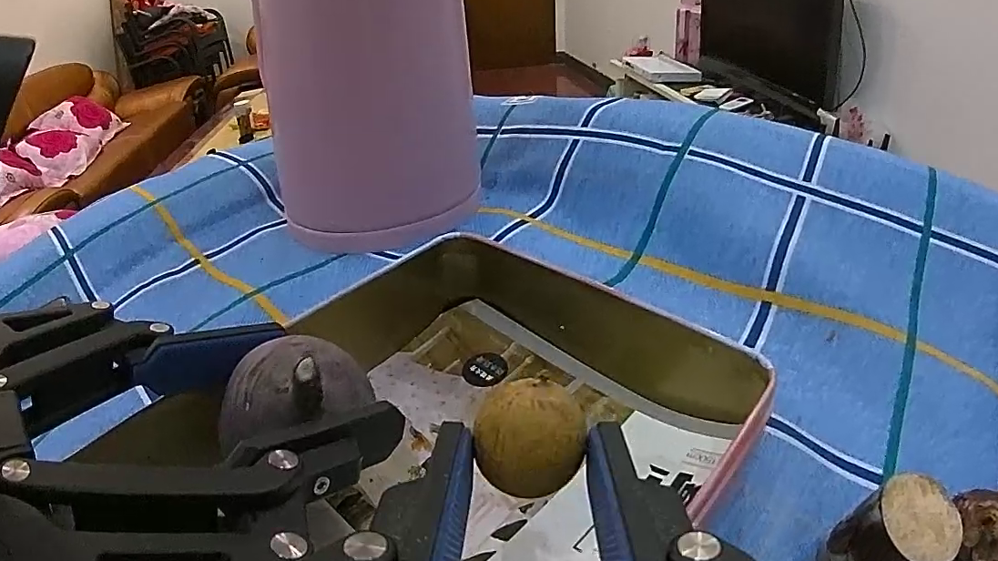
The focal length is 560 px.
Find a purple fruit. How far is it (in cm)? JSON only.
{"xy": [292, 381], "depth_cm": 14.1}
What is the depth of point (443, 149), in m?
0.326
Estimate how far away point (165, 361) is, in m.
0.142
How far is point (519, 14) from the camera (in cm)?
395.6
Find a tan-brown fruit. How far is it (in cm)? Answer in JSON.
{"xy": [530, 430], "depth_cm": 11.7}
